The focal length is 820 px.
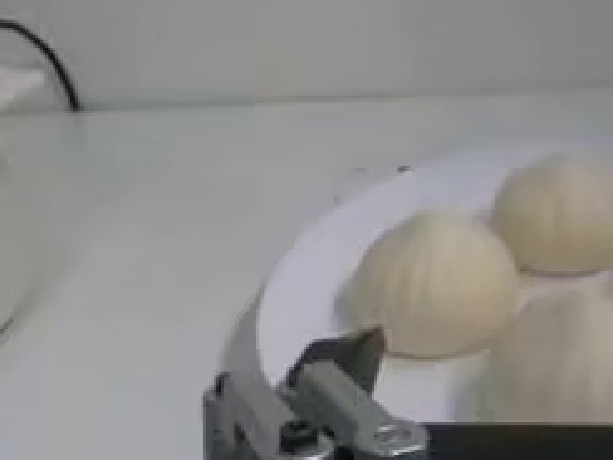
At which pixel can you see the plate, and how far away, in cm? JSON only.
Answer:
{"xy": [448, 390], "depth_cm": 36.4}

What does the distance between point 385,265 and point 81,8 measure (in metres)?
0.44

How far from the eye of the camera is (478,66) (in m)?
0.67

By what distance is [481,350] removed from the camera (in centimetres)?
37.7

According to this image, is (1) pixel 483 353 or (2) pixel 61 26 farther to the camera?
(2) pixel 61 26

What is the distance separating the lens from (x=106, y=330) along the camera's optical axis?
0.46m

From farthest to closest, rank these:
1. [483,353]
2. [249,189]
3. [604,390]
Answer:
1. [249,189]
2. [483,353]
3. [604,390]

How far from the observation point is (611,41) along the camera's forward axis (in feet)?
2.09

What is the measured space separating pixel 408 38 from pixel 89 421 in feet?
1.31

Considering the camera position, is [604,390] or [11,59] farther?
[11,59]

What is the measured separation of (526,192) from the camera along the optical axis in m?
0.43

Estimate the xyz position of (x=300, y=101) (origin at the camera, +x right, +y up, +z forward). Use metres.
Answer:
(-0.003, 0.110, 0.721)

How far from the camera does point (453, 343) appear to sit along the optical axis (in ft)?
1.22

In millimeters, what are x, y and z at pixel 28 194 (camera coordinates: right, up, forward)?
(-182, 26, 619)

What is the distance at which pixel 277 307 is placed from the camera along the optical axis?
420mm

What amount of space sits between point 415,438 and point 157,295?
0.34 meters

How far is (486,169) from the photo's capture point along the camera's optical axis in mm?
510

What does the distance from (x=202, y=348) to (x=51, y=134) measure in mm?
348
